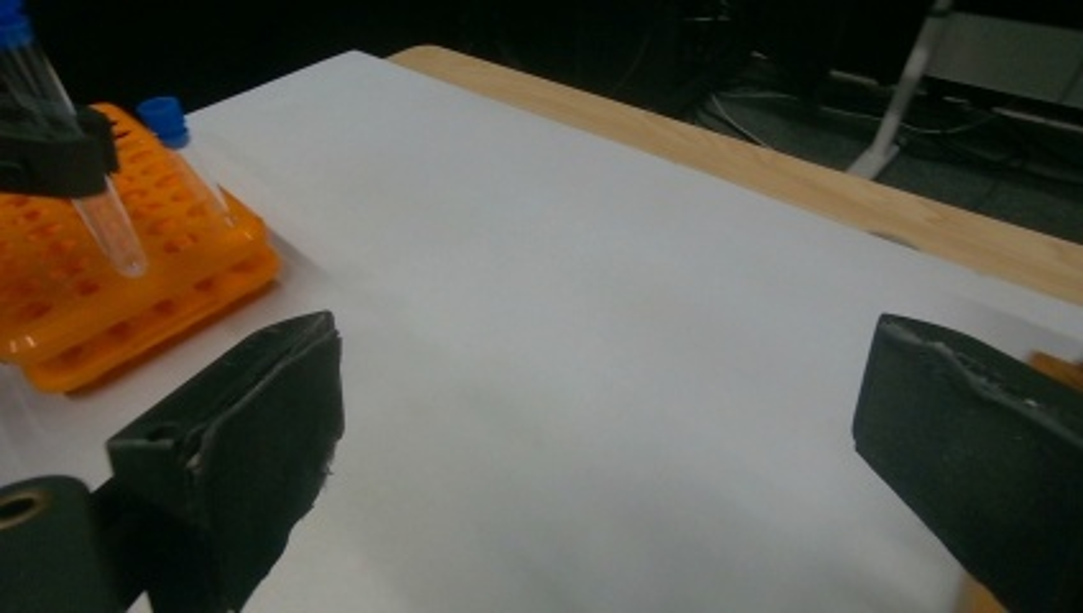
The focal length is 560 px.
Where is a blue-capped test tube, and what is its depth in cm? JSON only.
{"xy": [159, 111], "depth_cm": 24.6}
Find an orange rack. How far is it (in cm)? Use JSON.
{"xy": [85, 315], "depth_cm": 25.2}
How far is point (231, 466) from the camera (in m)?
0.061
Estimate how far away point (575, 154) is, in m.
0.428
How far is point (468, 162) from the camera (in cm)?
42.6
